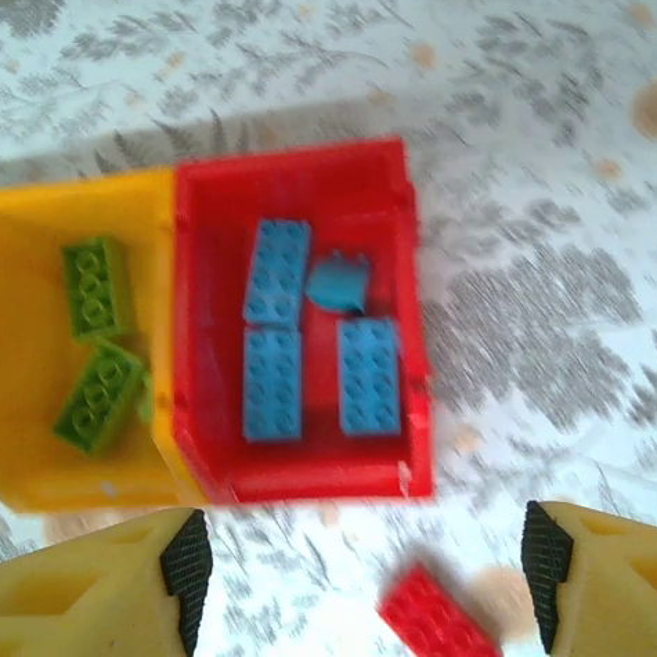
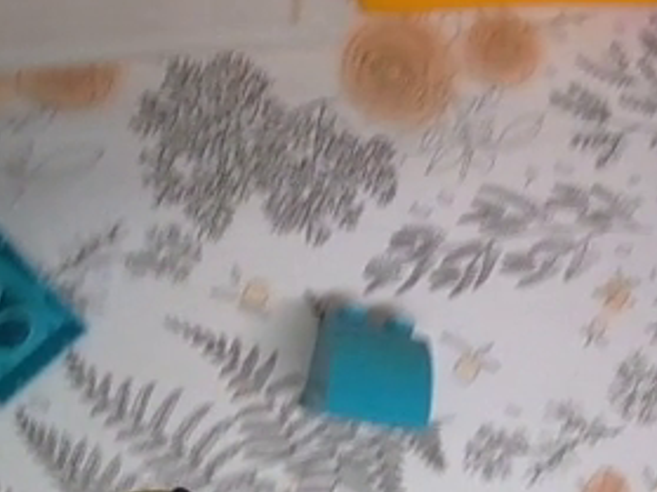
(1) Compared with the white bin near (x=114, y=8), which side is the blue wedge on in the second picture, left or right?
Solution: Right
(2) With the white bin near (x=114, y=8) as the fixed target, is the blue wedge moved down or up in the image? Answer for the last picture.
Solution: Up
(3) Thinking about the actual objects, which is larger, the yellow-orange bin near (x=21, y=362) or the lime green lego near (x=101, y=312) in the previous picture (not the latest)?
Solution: The yellow-orange bin
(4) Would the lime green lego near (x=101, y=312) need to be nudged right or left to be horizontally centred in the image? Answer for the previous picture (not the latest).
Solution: Right
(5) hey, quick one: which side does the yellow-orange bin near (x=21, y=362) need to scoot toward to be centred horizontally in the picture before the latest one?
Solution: Right
